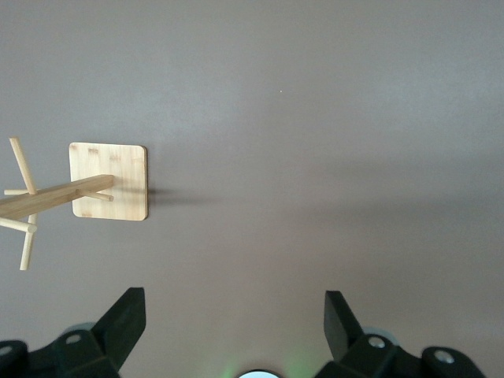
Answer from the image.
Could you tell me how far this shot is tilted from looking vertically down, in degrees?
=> 10
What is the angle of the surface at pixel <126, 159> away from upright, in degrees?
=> 89
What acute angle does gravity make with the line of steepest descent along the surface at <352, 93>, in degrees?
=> 90
